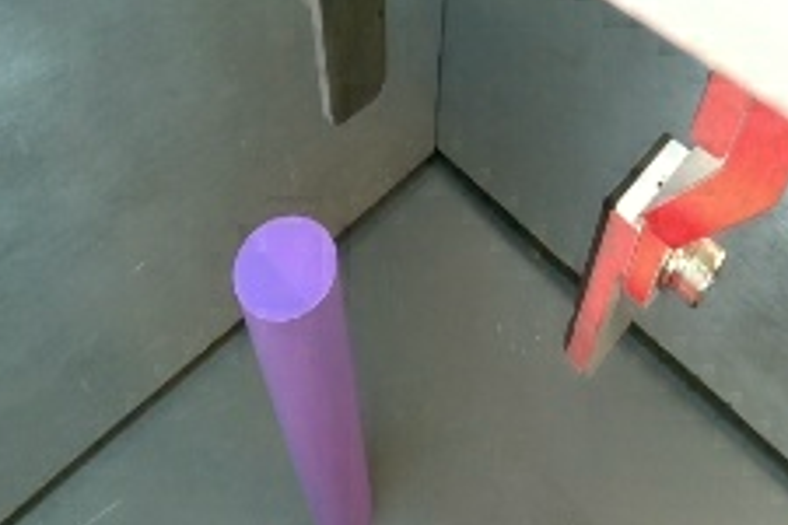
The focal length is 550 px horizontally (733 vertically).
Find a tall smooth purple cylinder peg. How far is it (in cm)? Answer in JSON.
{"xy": [285, 281], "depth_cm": 16.7}
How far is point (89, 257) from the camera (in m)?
0.294
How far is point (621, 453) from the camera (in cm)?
30.6
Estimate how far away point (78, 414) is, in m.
0.294
